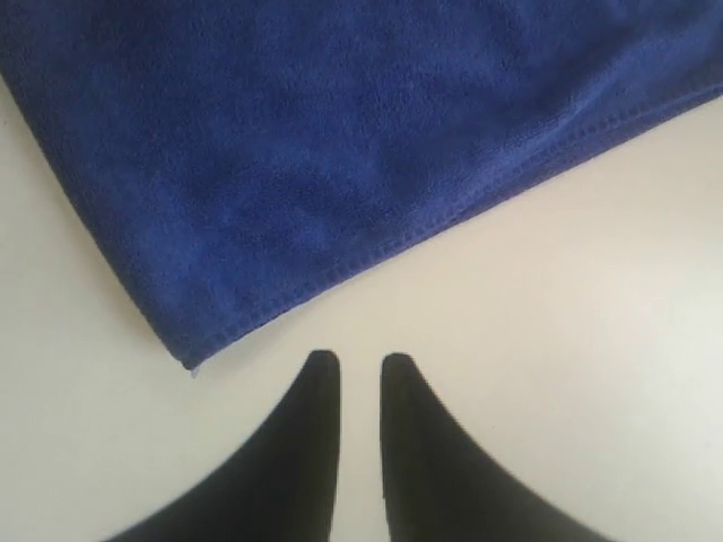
What's the depth to the spot at [58, 509], in mm? Answer: ~209 mm
How far does the camera sit from the spot at [525, 202], in mm? Answer: ~232 mm
Find the depth of the spot at [704, 419]. (in mm) Answer: ~254 mm
